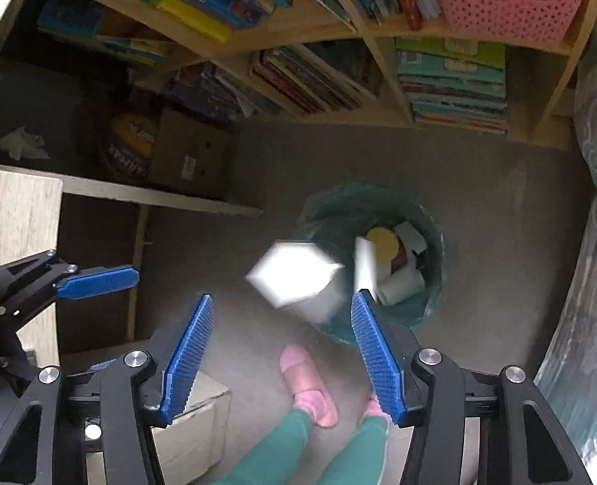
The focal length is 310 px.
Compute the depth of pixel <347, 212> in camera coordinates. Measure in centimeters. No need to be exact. 54 cm
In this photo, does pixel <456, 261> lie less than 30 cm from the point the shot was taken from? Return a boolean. false
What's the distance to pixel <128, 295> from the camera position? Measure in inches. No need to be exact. 40 in
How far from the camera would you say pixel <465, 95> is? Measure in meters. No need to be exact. 0.45 m
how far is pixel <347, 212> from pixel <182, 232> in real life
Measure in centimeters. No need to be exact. 66 cm
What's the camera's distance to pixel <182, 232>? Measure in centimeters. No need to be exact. 99 cm
